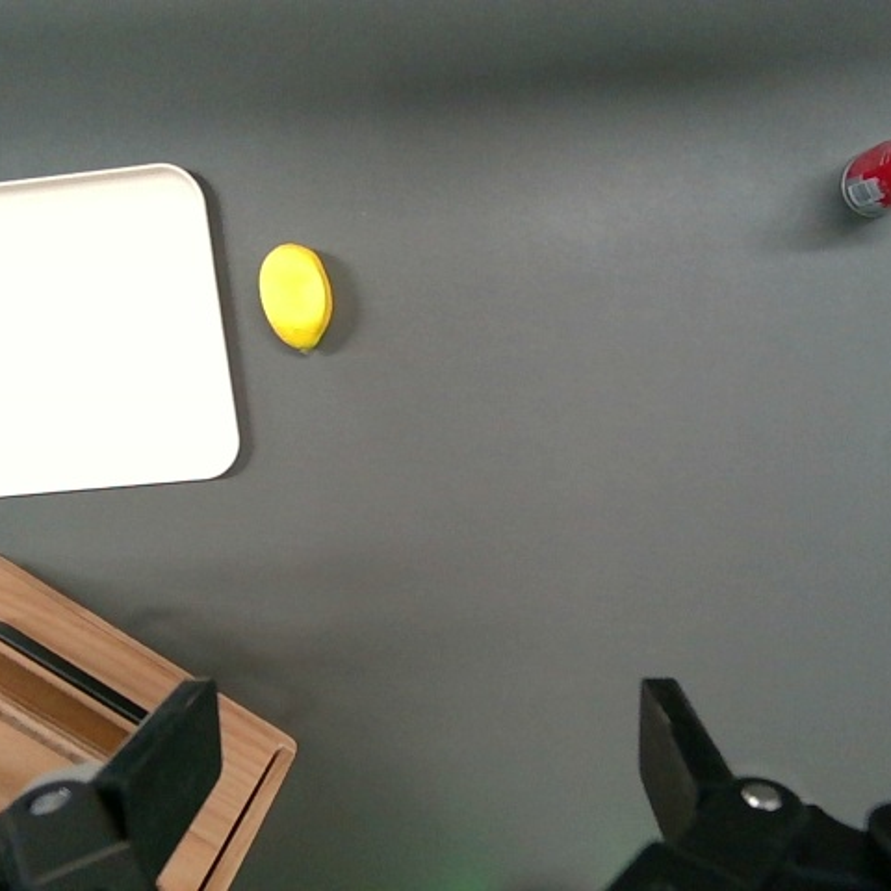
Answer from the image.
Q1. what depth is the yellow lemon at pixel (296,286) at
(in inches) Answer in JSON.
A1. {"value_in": 22.5}

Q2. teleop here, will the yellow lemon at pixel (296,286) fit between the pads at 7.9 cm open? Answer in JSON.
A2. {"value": true}

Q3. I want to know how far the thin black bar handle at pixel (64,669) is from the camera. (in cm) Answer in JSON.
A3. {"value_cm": 53.8}

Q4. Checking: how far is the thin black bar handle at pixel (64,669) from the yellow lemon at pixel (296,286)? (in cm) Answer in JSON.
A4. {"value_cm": 34.3}

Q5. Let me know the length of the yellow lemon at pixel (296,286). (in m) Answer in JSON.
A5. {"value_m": 0.082}

